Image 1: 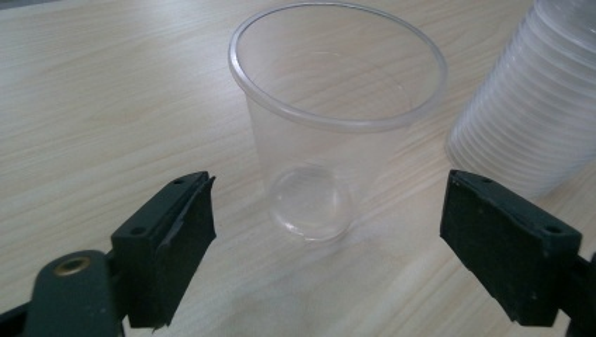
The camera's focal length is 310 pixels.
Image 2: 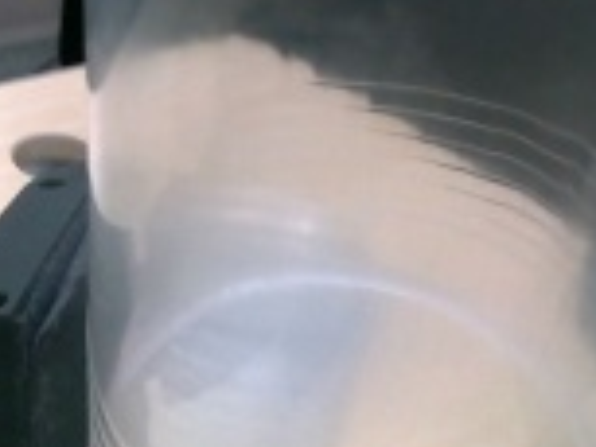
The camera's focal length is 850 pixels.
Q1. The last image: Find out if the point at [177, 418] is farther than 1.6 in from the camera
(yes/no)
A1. yes

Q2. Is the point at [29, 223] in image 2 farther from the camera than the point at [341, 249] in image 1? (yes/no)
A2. no

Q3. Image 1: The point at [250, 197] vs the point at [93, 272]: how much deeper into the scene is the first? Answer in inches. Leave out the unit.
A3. 4.4

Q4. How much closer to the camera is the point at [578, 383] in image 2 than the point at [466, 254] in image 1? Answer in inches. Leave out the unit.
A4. 0.9

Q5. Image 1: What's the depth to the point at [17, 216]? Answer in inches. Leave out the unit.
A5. 6.1

